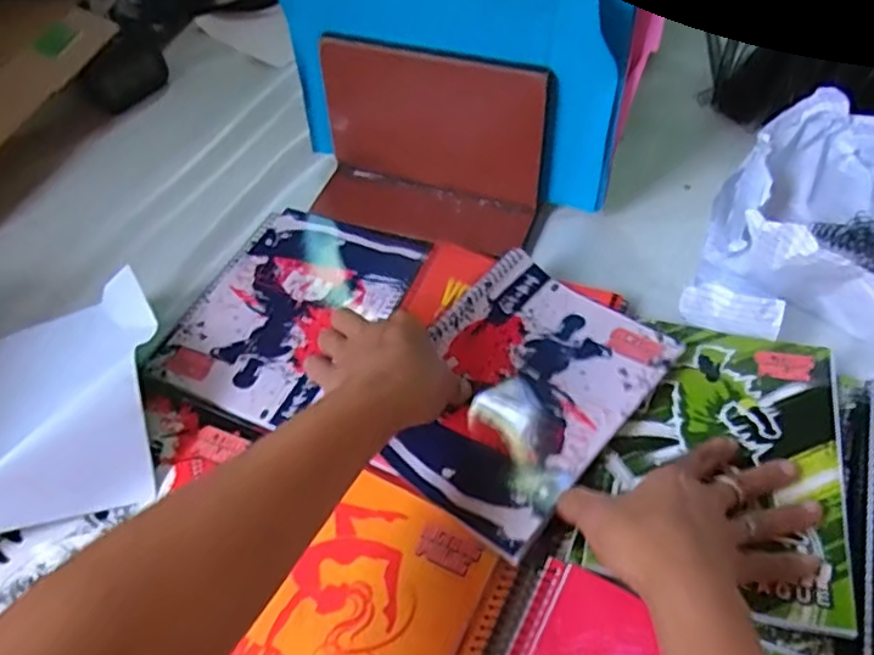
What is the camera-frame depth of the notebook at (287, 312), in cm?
56.0
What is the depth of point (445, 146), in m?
0.540
